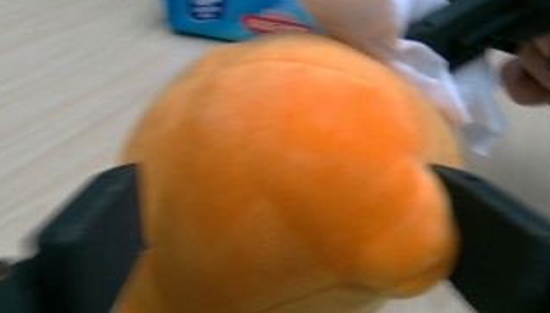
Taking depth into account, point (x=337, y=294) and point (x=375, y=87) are five centimetres apart.
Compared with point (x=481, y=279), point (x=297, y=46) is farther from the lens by two centimetres.
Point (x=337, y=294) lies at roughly eight centimetres from the camera.
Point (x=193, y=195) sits nine centimetres from the camera.
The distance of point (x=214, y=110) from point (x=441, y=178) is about five centimetres.
